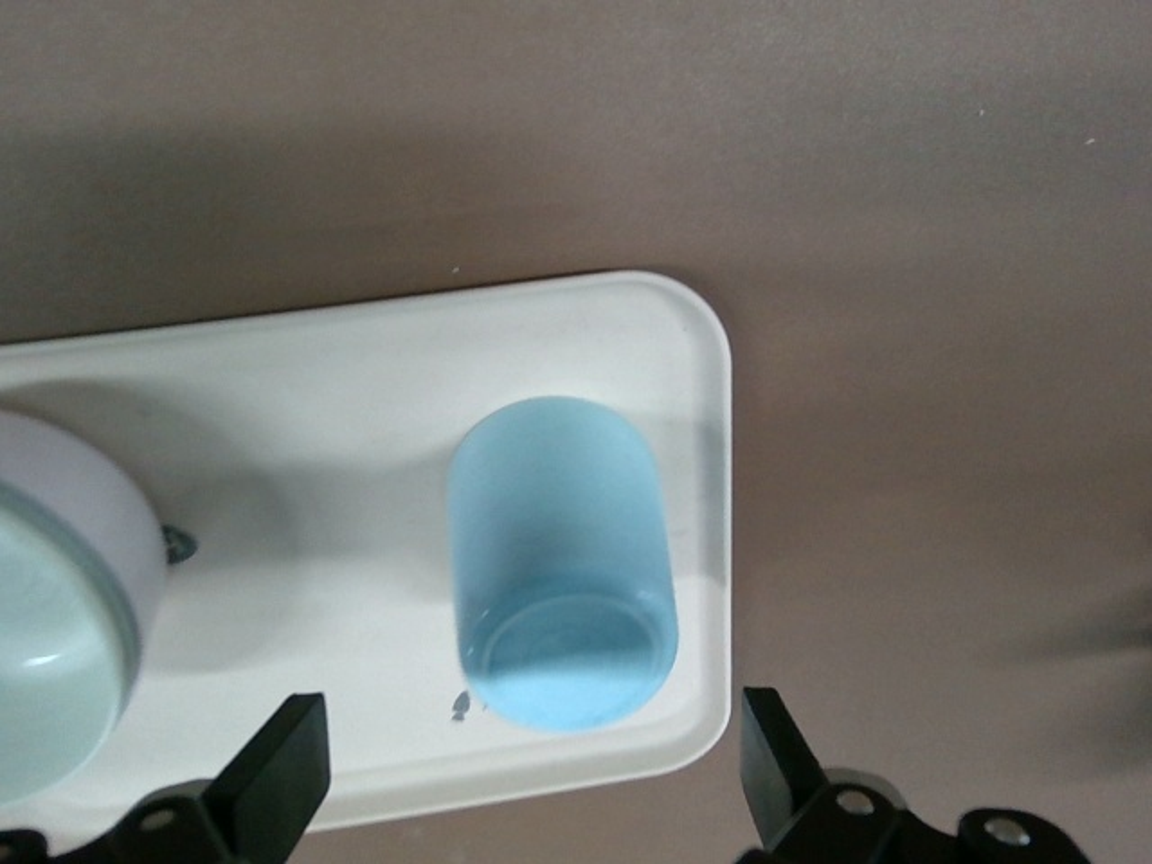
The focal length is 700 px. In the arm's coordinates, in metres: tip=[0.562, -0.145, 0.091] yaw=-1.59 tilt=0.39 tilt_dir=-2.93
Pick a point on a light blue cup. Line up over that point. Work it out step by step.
Light blue cup: at (566, 607)
Spot straight below the gripper: (536, 676)
Offset right in the image ~ 0.009 m
Offset up in the image ~ 0.020 m
Image right, in the arm's axes = (cos(yaw), sin(yaw)) = (cos(-1.59), sin(-1.59)) = (-0.019, -1.000)
Image up, in the arm's axes = (-sin(yaw), cos(yaw)) = (1.000, -0.019)
Move = offset right * image right + offset up * image up = 0.009 * (-0.019, -1.000) + 0.020 * (1.000, -0.019) = (0.020, -0.009) m
New position = tip + move = (0.562, -0.145) + (0.020, -0.009) = (0.582, -0.154) m
Length of the move = sqrt(0.020**2 + (-0.009)**2) = 0.022 m
Lined up already (within 0.02 m)? 0.022 >= 0.02, so no
